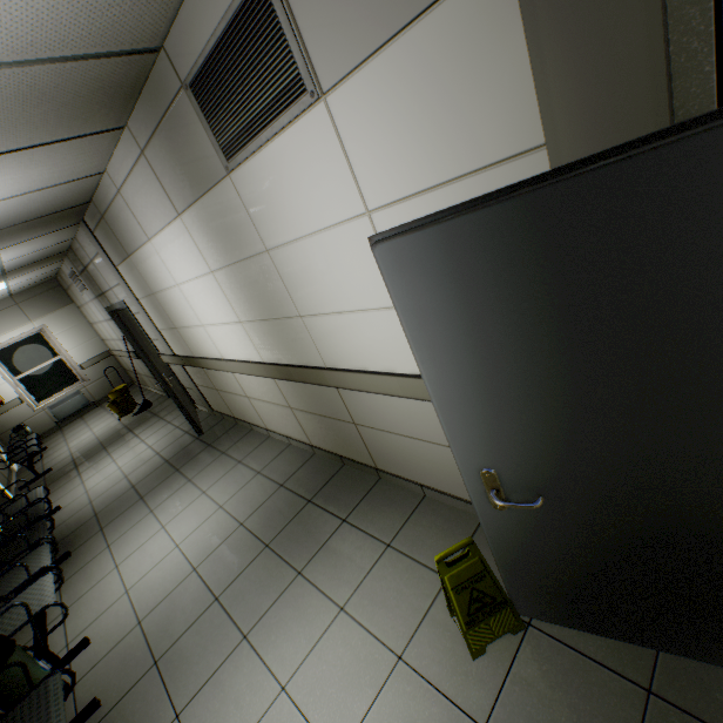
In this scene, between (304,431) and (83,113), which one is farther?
(304,431)

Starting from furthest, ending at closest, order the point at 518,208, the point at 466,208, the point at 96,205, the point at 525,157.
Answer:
the point at 96,205 > the point at 525,157 > the point at 466,208 > the point at 518,208

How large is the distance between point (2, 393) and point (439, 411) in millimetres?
11618

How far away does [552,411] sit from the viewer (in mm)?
1238

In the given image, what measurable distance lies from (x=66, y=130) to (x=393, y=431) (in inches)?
118

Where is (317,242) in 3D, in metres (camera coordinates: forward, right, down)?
(2.13, -0.25, -0.68)

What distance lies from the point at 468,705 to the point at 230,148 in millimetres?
3125

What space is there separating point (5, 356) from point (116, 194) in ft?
27.4

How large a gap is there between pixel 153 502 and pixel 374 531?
3141 mm

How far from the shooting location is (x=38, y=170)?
2845 mm

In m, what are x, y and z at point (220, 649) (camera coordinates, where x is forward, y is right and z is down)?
(2.52, -0.94, 1.92)

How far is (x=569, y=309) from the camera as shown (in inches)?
41.0

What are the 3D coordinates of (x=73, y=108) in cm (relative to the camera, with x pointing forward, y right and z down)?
(223, -173, -152)

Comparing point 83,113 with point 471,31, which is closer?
point 471,31

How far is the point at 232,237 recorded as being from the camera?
2.71 meters

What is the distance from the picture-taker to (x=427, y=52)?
4.05 ft

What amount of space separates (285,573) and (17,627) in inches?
80.0

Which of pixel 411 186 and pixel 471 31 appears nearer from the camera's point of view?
pixel 471 31

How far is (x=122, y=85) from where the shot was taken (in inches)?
87.4

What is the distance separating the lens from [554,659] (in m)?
1.79

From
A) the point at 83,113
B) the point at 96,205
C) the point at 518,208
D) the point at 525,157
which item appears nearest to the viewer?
the point at 518,208

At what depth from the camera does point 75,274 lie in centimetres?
741

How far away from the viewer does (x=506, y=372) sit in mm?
1234
